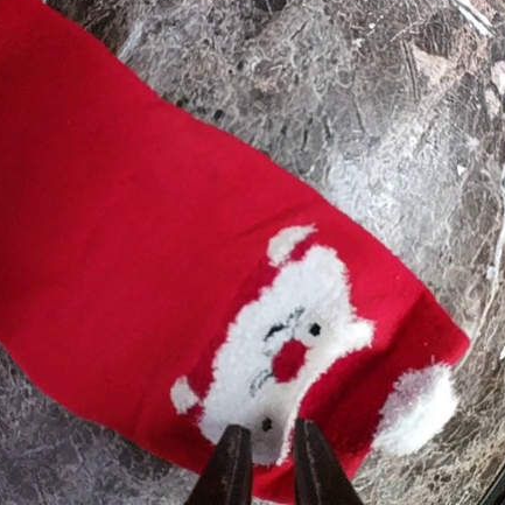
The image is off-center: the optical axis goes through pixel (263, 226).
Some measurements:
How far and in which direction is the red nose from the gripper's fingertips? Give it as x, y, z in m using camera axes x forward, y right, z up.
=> 0.009, 0.005, 0.018
